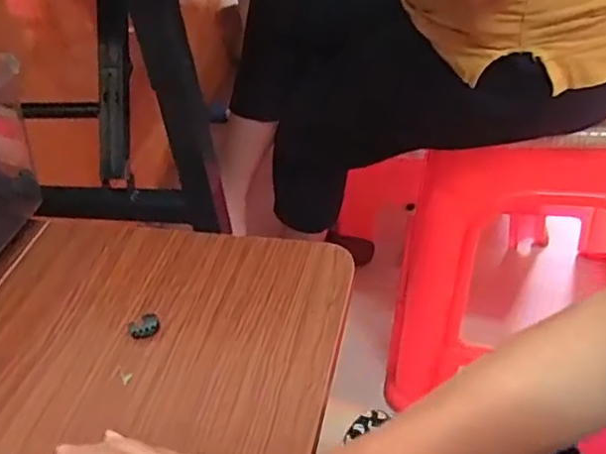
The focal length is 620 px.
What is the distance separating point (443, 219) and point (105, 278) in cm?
42.6

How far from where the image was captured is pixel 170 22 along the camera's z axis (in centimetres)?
48.2

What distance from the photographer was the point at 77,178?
0.634m

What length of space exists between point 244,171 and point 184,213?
31.6 cm

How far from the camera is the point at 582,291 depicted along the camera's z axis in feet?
4.011

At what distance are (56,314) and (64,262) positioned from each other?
5.5 cm

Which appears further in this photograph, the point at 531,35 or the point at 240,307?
the point at 531,35

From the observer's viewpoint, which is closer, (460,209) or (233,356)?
(233,356)

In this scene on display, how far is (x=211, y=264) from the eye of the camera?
501mm

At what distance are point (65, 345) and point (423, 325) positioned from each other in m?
0.525

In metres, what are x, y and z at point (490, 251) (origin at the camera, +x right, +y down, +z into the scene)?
(0.355, 0.046, 1.204)

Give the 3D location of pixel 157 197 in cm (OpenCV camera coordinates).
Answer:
(-14.5, -2.9, 61.6)

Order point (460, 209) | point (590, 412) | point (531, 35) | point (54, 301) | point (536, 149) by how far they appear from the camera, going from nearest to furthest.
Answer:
point (590, 412)
point (54, 301)
point (531, 35)
point (536, 149)
point (460, 209)

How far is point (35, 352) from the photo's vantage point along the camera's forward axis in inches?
17.57

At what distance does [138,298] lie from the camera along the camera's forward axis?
47.7 centimetres

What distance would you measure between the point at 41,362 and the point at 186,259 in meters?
0.136

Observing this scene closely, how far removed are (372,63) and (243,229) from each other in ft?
1.043

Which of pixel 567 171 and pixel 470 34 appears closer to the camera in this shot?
pixel 470 34

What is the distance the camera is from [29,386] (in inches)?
16.70

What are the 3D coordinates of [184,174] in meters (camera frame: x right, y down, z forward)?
(-0.112, -0.049, 0.587)

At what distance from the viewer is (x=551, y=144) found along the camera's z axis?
0.665m

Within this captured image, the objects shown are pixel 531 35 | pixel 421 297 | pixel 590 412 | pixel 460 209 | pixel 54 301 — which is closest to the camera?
pixel 590 412

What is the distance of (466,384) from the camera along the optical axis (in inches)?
13.14
